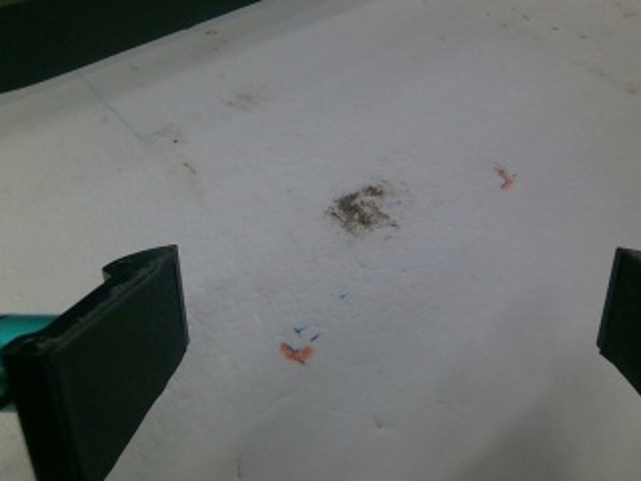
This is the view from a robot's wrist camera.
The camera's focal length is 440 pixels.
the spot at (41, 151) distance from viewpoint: 16.8 cm
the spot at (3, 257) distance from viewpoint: 14.2 cm
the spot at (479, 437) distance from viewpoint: 11.0 cm
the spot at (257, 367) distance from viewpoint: 12.1 cm
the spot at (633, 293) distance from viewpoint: 7.4 cm
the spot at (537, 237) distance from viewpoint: 14.6 cm
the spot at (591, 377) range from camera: 11.8 cm
